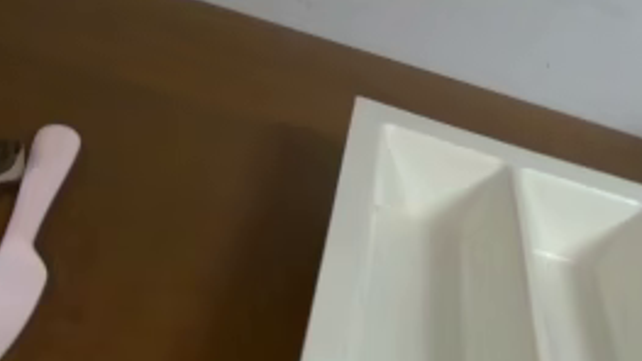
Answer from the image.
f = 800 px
What's the camera depth reading for point x=81, y=291, in centimetres? No need to be exact. -> about 34cm
What's the camera depth reading for point x=450, y=64, in centimetres? No need to be exact. -> about 63cm
What's the camera depth reading for point x=438, y=252, in centimetres? No need to be exact. -> about 42cm
What's the camera depth reading for point x=396, y=191, in centimetres? No need to be exact. -> about 44cm
What's the camera depth reading for point x=113, y=118, in centimetres? No need to be exact. -> about 45cm
What's the camera depth reading for point x=533, y=291, in centimetres? No need to be exact. -> about 34cm
Can you estimate how far point x=223, y=274 is from point x=396, y=191, in centimetres? No need to be exact. -> about 12cm
Find the depth of point x=223, y=274. (in centimetres) No need to be exact. -> about 37cm
